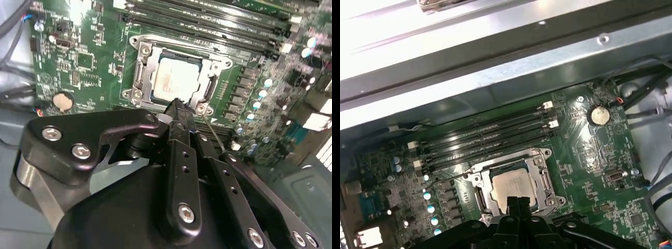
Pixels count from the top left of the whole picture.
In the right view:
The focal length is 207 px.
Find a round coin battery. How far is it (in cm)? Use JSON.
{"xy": [597, 115], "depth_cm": 22.2}
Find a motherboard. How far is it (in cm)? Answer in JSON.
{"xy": [589, 166], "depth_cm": 22.7}
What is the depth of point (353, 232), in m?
0.200
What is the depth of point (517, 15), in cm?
25.6
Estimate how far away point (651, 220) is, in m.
0.226
